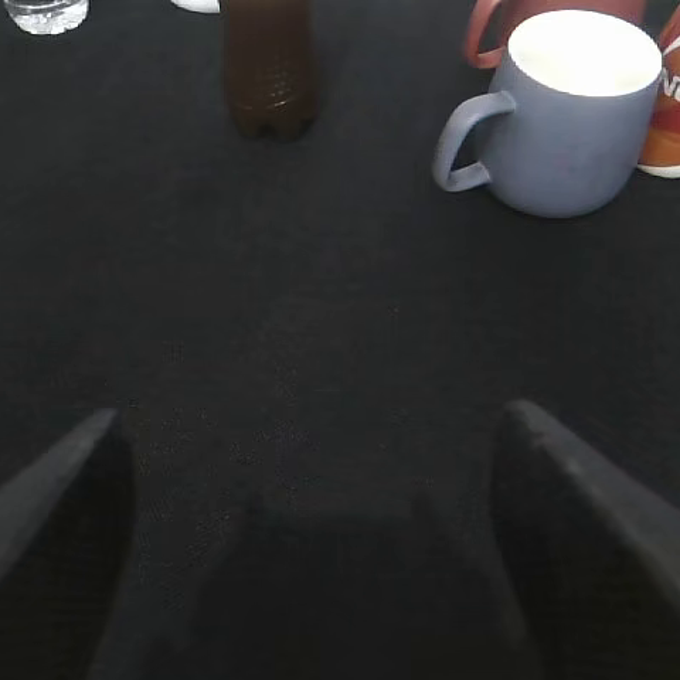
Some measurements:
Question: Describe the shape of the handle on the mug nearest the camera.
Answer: It is a curved loop, like a rounded letter C.

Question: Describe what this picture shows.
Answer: A gripper's two dark fingers reach over a black surface, with a grey-blue mug, a reddish mug, a dark brown bottle and a few partly visible objects near the top.

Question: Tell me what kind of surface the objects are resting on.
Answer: They are resting on a plain, flat black surface.

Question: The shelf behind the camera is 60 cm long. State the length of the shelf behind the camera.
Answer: 60 cm

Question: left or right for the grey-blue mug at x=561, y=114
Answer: right

